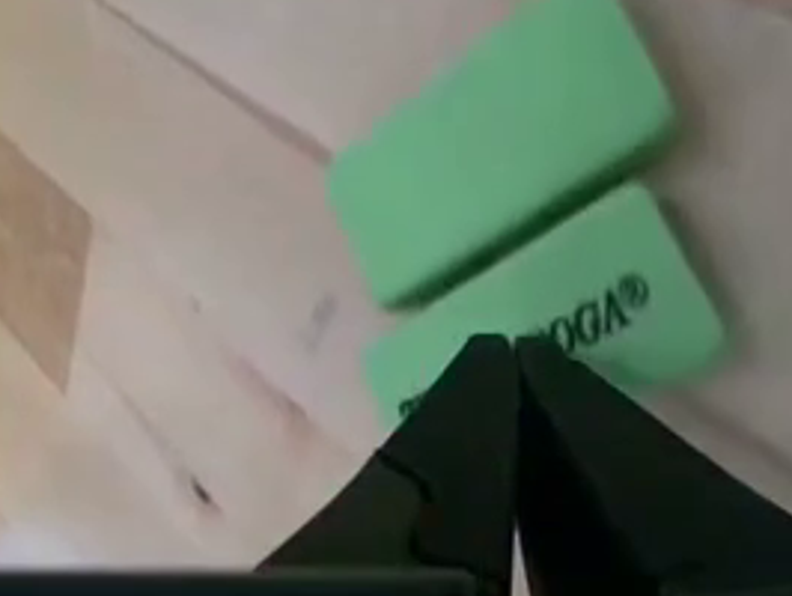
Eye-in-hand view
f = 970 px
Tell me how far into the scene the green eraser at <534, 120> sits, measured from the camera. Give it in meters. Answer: 0.112 m
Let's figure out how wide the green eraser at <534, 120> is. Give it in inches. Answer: 0.9 in
